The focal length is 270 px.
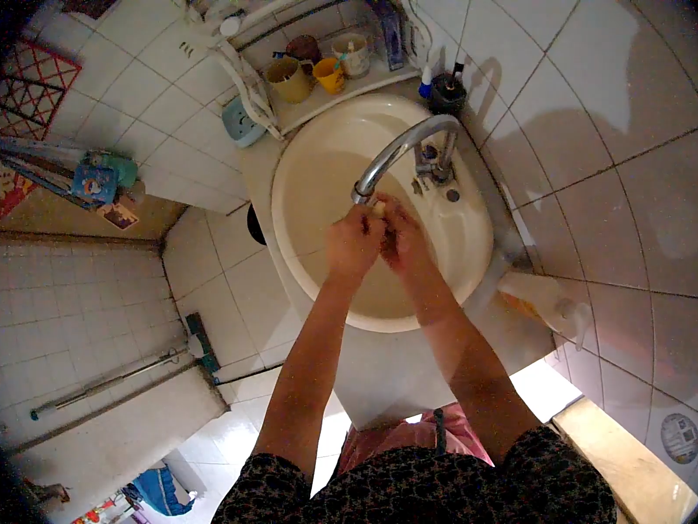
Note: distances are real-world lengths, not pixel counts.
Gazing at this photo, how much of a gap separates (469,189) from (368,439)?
62.0 centimetres

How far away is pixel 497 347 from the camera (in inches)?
20.42

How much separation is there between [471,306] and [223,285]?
4.369 feet

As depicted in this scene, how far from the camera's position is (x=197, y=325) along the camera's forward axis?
1.423 metres

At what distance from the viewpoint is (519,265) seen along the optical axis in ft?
1.639

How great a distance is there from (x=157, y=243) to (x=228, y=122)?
4.263ft

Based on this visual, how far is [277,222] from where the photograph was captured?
0.607 m

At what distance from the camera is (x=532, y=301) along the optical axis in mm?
490

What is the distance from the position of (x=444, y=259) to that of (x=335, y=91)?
0.460 metres

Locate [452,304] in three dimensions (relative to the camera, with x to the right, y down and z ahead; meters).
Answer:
(0.148, 0.062, 0.364)

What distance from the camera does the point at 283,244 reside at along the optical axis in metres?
0.607

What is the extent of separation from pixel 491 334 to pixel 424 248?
305 mm

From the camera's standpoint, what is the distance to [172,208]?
4.641 ft

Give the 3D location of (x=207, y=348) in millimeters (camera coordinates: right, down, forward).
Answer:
(-851, 513, 1388)

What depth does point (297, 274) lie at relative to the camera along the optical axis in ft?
1.984

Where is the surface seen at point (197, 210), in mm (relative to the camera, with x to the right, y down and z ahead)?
(-945, -311, 1458)

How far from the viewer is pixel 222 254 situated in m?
1.420

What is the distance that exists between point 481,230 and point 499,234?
53 millimetres
